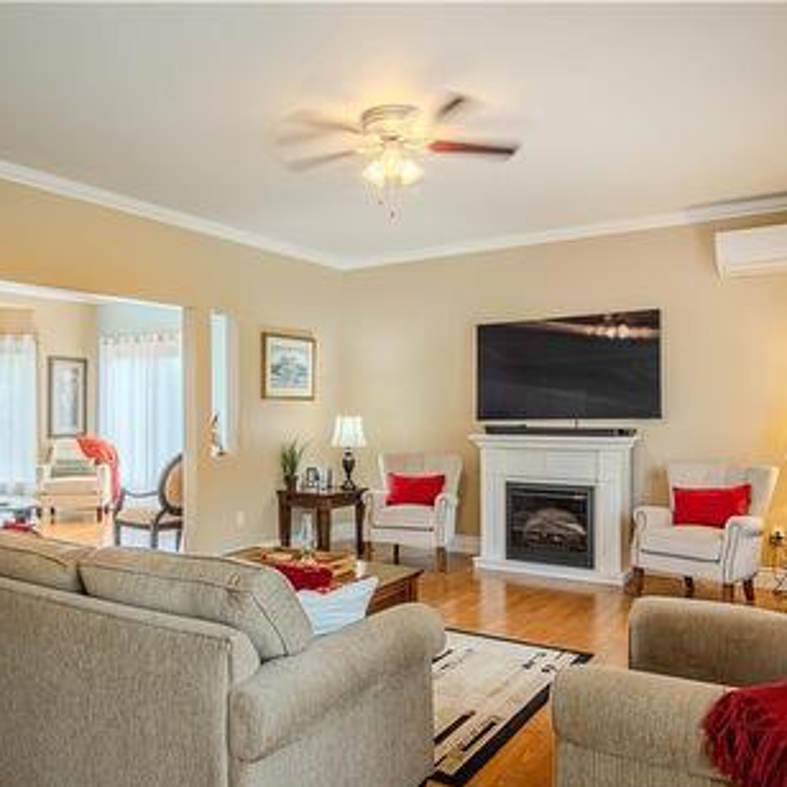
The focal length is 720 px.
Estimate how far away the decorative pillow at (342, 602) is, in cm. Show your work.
Edge pixels: (297, 598), (378, 581)
Actual span ≈ 24.5 cm
Span in the image = √((378 − 297)² + (598 − 581)²) = 83 px
Distance from the camera = focal length × actual span / span in the image = 720 × 24.5 / 83 = 212.5 cm
